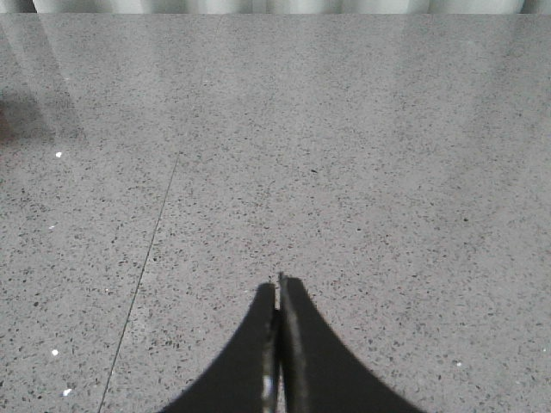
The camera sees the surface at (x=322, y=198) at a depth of 34.8 centimetres.
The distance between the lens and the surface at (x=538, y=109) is 44.2 centimetres.
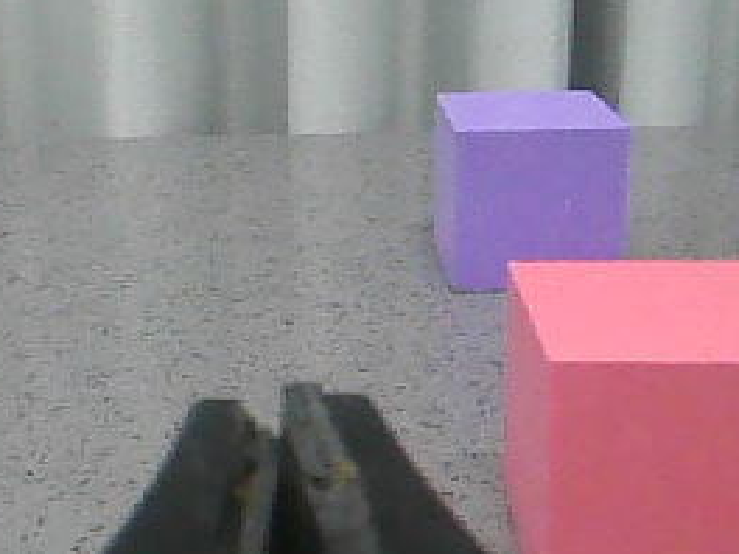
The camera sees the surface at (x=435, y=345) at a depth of 44.8 centimetres.
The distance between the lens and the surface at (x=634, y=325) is 30.4 centimetres.
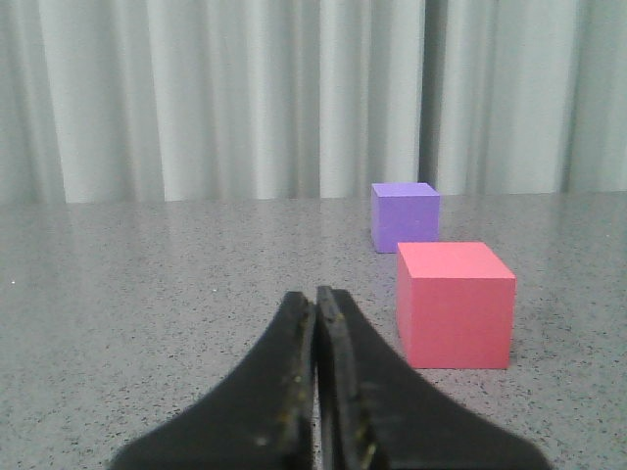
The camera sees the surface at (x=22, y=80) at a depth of 69.5 centimetres.
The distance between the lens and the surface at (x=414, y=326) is 28.9 centimetres.
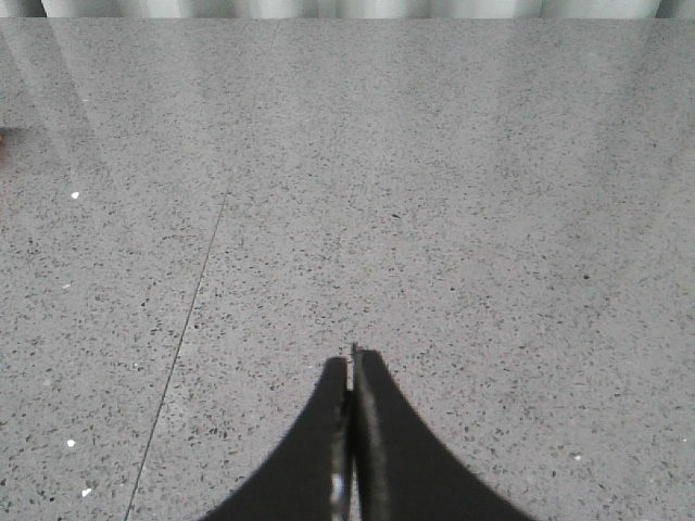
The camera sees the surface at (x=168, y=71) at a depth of 53.9 centimetres.
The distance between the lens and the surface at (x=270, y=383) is 27.7 centimetres.
